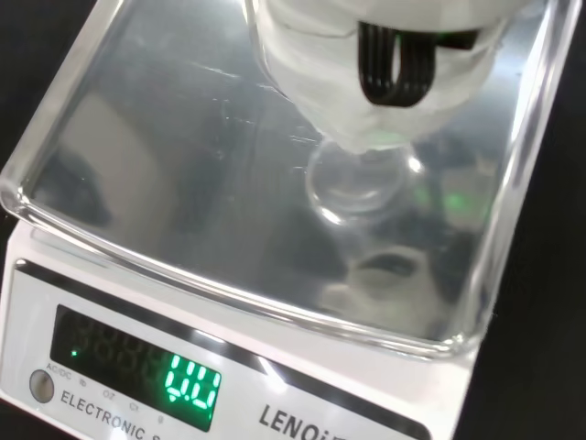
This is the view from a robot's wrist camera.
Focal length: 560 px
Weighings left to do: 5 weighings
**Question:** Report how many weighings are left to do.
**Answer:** 5 weighings

**Question:** 400 mm: is the pan @ (x=164, y=164) farther than that from the camera? True or false?
**Answer:** false

**Question:** Which of the point at (x=550, y=173) or the lit display @ (x=190, y=384) is the shorter distance from the camera?
**Answer:** the lit display @ (x=190, y=384)

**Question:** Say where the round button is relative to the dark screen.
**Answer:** The round button is below the left end of the dark screen.

**Question:** The point at (x=250, y=128) vs the point at (x=474, y=353), which is nearer the lens?
**Answer:** the point at (x=474, y=353)

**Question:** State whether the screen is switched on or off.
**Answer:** Switched on

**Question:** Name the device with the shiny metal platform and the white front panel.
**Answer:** An electronic scale

**Question:** How far does the point at (x=561, y=77) lie from the point of view of this shot, in millimeters?
**Answer:** 275 mm

